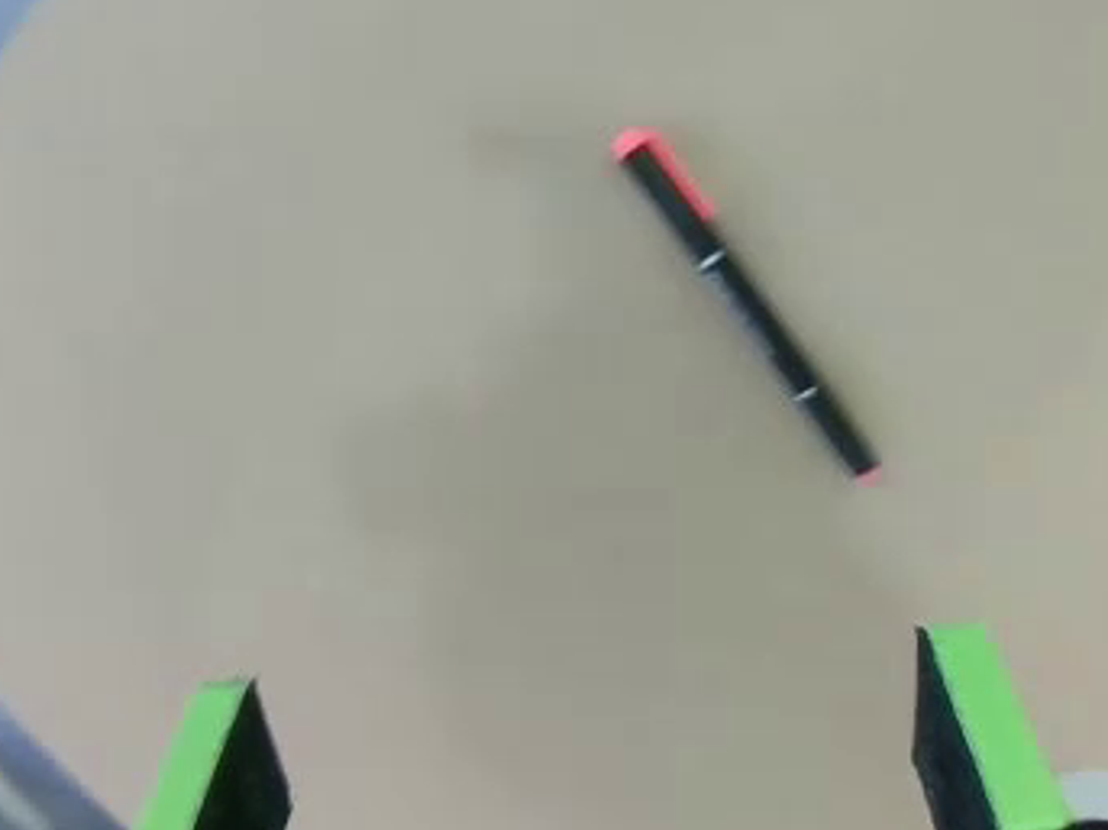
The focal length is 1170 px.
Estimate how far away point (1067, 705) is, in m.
0.37
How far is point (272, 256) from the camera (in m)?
0.39
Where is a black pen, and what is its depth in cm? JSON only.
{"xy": [647, 156], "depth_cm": 36.5}
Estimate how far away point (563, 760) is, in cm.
39.9
